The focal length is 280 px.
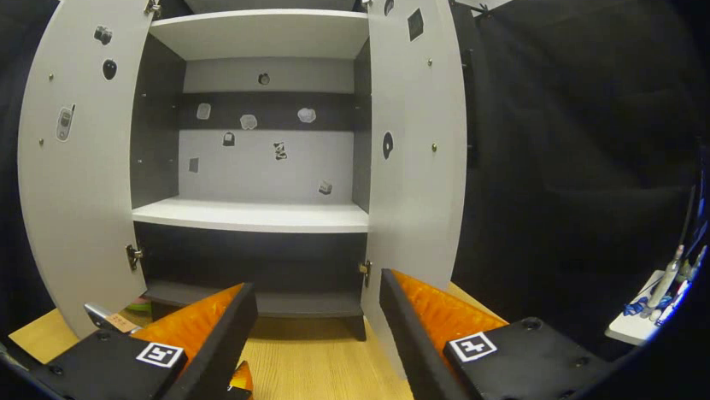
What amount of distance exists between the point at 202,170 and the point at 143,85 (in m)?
0.348

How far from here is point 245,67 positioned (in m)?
0.657

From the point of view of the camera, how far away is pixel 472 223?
1.003m

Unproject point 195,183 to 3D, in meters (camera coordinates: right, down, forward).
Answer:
(-0.463, -0.044, 0.700)

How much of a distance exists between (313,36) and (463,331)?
662mm

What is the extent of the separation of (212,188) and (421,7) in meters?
0.727

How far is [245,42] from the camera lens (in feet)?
1.691

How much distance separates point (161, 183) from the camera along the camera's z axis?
567 millimetres

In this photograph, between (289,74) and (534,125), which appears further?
(534,125)

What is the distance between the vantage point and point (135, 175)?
0.434 metres

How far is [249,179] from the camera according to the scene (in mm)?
739

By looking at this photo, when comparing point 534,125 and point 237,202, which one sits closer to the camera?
point 237,202

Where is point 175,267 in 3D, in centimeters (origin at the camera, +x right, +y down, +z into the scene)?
(-48.8, 23.8, 63.0)

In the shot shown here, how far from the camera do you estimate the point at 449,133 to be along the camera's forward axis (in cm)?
25.6

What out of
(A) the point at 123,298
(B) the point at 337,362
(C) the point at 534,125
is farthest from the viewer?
(C) the point at 534,125

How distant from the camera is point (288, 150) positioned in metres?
0.745

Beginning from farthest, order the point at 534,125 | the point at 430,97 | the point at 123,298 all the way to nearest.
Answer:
the point at 534,125 → the point at 123,298 → the point at 430,97

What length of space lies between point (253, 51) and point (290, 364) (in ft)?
2.877

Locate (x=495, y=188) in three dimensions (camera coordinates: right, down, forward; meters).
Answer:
(0.562, -0.033, 0.993)

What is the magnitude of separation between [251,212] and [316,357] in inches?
16.29

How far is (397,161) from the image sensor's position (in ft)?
1.302

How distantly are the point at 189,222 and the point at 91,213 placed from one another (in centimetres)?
19.4

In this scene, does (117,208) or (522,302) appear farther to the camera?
(522,302)
